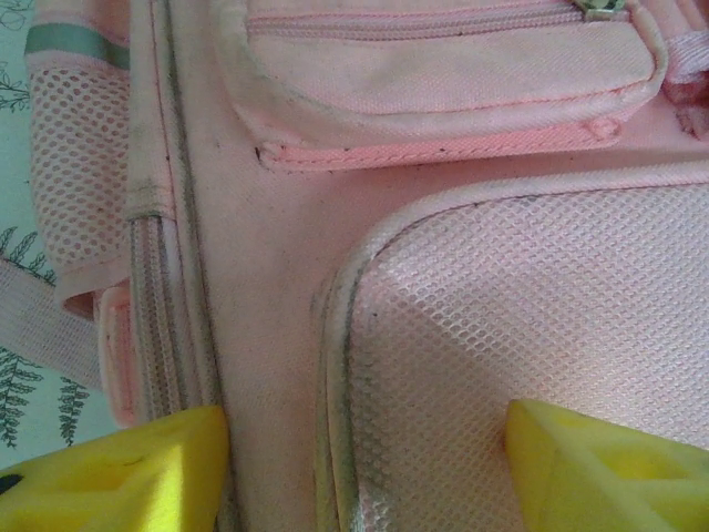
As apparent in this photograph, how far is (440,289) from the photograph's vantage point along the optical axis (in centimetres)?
10.1

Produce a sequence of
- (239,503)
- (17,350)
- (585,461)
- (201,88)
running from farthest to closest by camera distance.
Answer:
(17,350) > (201,88) > (239,503) > (585,461)

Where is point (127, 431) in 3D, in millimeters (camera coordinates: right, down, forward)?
(-42, 30, 79)

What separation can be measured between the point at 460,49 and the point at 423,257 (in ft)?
0.210

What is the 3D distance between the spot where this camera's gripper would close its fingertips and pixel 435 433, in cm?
1.6

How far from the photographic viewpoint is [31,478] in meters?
0.065

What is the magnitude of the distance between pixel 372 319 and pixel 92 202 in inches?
3.58

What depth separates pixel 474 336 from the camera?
101 mm

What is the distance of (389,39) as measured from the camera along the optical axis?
12.0 cm

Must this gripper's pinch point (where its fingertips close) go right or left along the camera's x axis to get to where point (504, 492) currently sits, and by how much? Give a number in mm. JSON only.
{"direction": "right", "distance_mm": 29}

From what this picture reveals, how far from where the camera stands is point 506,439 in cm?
9.1

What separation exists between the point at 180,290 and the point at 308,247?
33mm

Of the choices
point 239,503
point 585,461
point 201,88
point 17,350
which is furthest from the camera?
point 17,350

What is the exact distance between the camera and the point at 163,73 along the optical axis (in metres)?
0.114

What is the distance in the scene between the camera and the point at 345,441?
0.091 meters

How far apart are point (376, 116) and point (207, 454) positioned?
8.6 cm

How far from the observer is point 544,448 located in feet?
0.240

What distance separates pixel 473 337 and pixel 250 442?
5.7 centimetres

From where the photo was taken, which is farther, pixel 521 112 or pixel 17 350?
pixel 17 350

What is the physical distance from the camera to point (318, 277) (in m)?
0.110

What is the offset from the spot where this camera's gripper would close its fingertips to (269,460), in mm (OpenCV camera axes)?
(-22, 9, 2)

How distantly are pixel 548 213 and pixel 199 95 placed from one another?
9.5cm

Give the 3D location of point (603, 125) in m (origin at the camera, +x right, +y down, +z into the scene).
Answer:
(0.071, -0.041, 0.125)

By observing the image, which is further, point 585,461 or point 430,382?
point 430,382

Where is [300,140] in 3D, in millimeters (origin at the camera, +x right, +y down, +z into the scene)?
(-15, -33, 112)

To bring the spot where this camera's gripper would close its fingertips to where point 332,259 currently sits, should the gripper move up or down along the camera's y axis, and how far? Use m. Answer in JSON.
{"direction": "up", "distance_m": 0.036}
